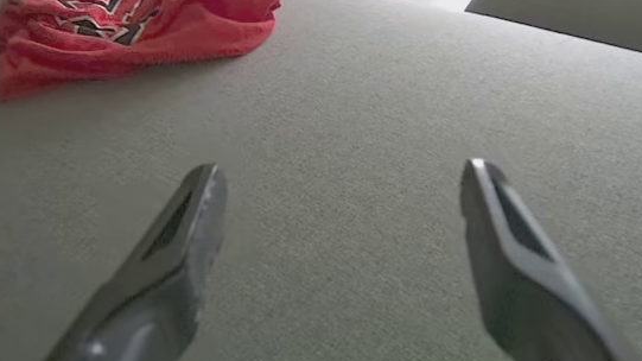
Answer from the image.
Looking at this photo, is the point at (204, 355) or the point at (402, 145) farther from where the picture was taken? the point at (402, 145)
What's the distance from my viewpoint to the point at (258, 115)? 13.2 inches
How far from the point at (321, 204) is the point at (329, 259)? 1.3 inches
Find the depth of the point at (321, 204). 10.8 inches
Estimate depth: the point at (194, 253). 3.5 inches
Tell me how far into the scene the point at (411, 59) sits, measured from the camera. 15.0 inches
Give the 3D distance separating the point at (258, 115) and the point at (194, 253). 10.0 inches
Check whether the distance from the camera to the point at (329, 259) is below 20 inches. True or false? true
